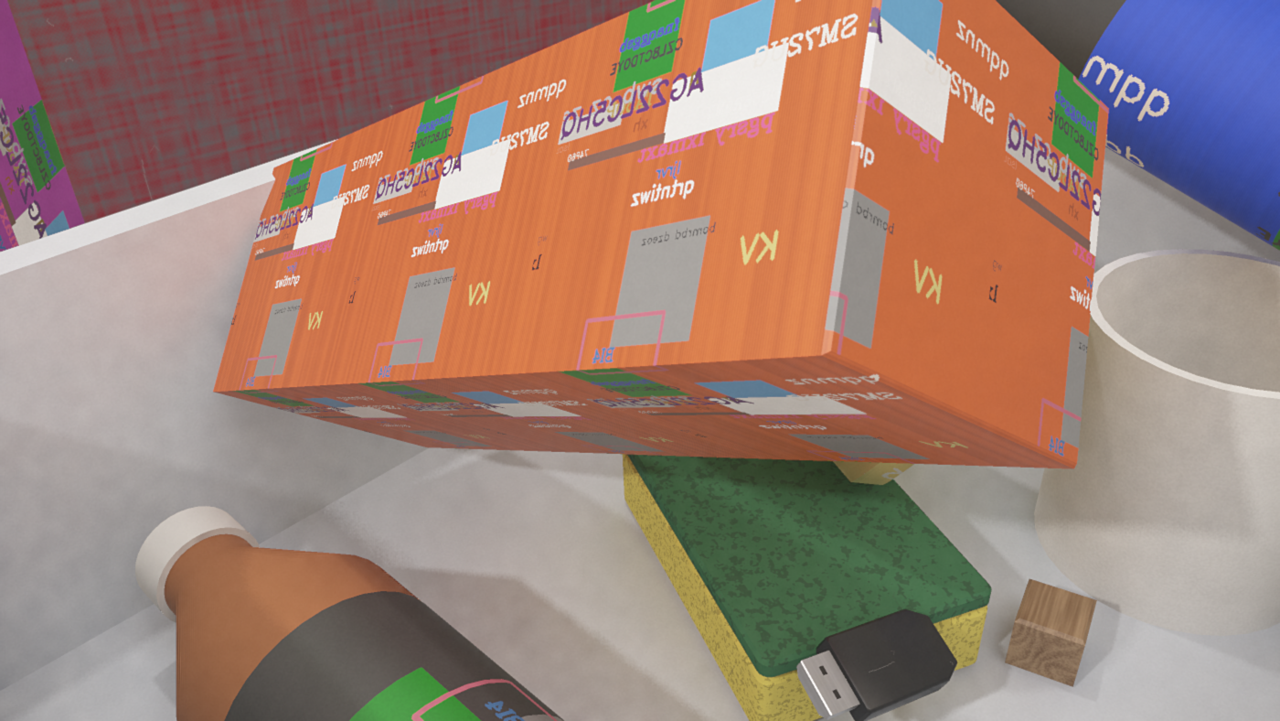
the block at 1050,631 to the sponge at 795,564 straight line	2.7 inches
the box at 702,246 depth value	6.2 inches
the sponge at 795,564 camera depth	11.5 inches
point 364,471 depth (from camera)	14.5 inches
the box at 702,246 to the plug at 877,666 straight line	5.5 inches
